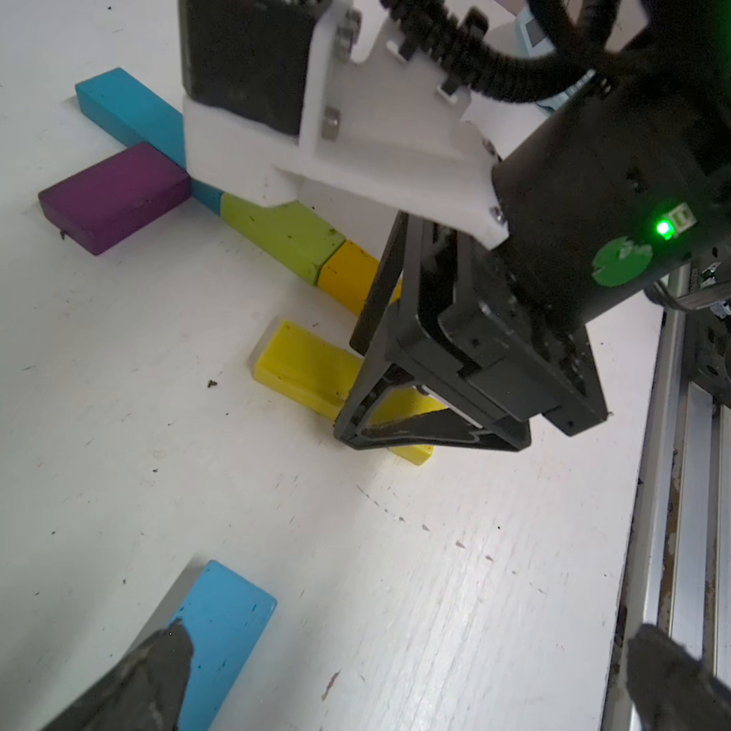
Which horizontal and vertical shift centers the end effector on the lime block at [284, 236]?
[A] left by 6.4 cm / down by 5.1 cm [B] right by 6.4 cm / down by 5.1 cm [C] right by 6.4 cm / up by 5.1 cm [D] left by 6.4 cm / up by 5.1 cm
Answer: [D] left by 6.4 cm / up by 5.1 cm
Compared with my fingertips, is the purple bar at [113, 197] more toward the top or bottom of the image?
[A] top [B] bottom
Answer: [A] top
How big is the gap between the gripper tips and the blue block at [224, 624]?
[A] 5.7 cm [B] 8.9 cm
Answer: [B] 8.9 cm
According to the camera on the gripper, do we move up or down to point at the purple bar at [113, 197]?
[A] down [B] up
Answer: [B] up
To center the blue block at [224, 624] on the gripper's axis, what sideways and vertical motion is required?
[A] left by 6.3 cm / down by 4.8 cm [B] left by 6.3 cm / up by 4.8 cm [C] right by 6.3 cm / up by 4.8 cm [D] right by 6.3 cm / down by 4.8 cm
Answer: [A] left by 6.3 cm / down by 4.8 cm
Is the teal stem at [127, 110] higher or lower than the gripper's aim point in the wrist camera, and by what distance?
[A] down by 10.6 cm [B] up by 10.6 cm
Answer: [B] up by 10.6 cm
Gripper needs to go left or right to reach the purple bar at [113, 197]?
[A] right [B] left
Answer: [B] left
